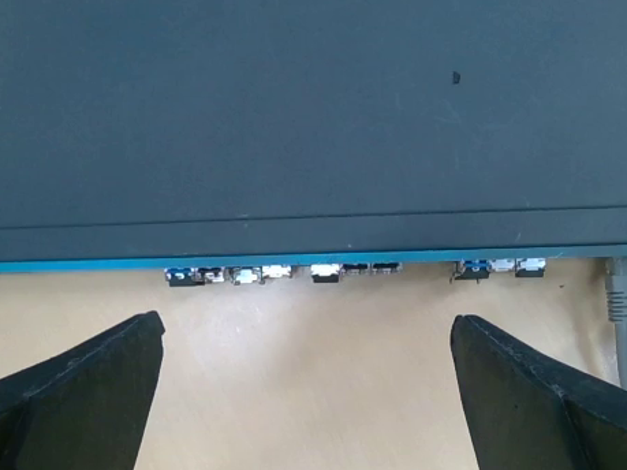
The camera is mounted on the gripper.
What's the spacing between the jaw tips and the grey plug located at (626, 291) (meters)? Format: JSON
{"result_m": 0.163}
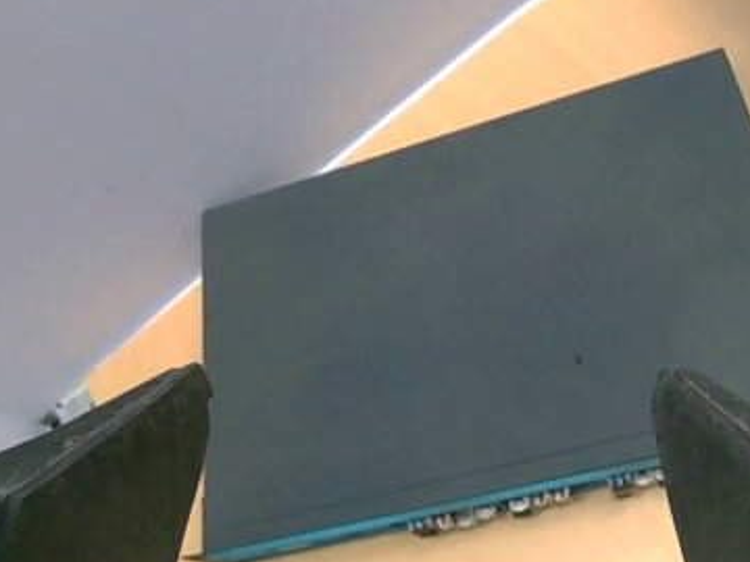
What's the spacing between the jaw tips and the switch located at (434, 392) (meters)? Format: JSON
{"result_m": 0.416}
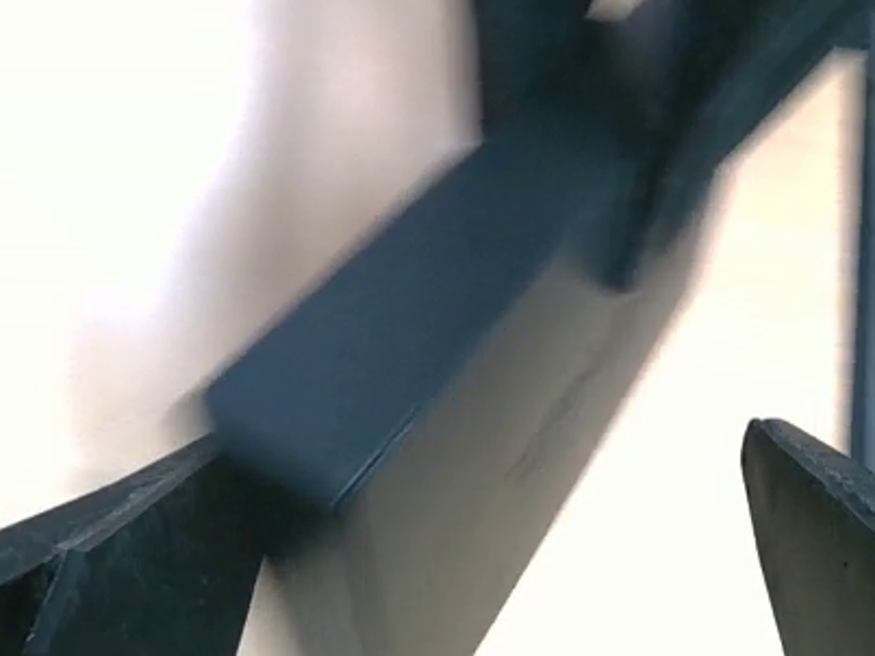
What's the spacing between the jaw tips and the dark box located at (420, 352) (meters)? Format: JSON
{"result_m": 0.035}
